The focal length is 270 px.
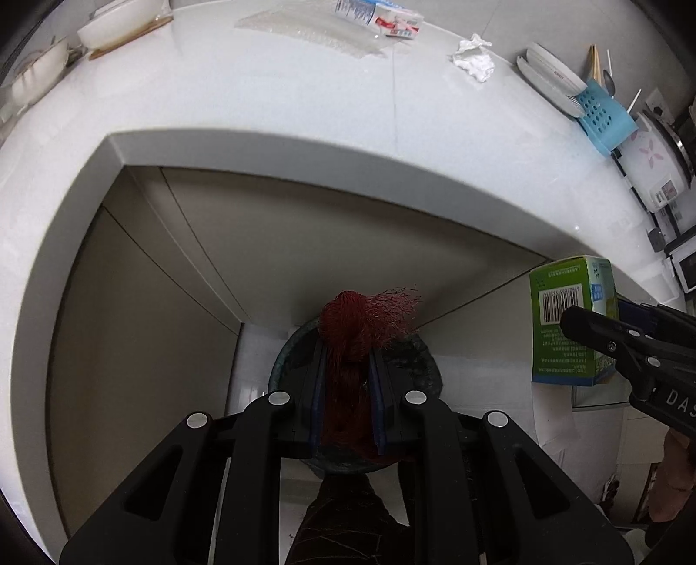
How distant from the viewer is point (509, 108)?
8.35 inches

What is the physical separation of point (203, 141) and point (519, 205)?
208 millimetres

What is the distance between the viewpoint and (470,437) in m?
0.06

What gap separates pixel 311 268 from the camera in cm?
33.7

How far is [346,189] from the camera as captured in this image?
16.2 centimetres

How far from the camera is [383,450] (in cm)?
6.6

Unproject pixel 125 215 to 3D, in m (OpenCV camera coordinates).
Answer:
(-0.211, -0.068, 0.186)

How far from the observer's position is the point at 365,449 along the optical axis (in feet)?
0.32

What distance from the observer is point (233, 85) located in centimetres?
13.8

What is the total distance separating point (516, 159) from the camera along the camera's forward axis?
169mm

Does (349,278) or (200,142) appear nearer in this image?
(200,142)

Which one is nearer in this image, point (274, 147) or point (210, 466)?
point (210, 466)

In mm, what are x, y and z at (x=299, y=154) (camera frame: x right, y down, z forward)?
(-26, -75, 139)

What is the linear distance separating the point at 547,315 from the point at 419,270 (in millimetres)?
180

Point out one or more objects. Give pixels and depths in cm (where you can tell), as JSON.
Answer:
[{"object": "green box", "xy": [555, 344], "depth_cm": 11.6}, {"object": "dark round bin", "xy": [424, 370]}]

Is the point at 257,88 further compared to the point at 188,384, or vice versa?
the point at 188,384

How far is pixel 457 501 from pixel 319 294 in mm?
393

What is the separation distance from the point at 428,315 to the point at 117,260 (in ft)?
1.51
